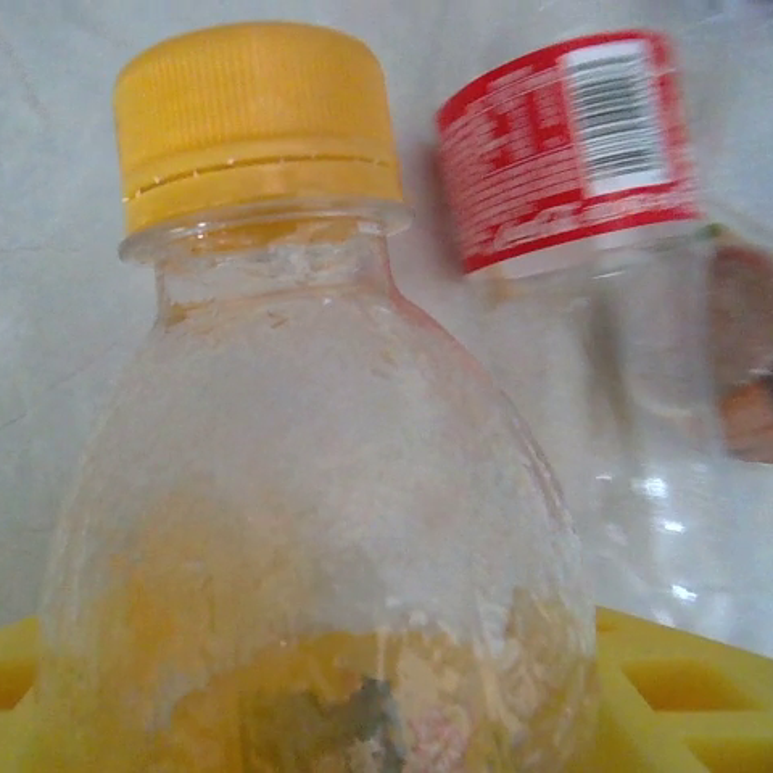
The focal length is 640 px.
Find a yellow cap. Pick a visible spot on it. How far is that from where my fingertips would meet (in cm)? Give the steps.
Where the fingertips would meet: at (334, 627), depth ≈ 9.3 cm
Yellow cap: at (235, 113), depth ≈ 6.8 cm
Ahead = object depth − fingertip depth = 6.8 − 9.3 = -2.5 cm
Right of the fingertips ≈ -1.1 cm
Down from the fingertips ≈ -6.5 cm
Total distance = √(ahead² + right² + down²) = √((-2.5)² + (-1.1)² + (-6.5)²) = 7.1 cm
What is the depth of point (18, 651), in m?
0.071
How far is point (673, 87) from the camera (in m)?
0.148
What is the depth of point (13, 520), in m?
0.129
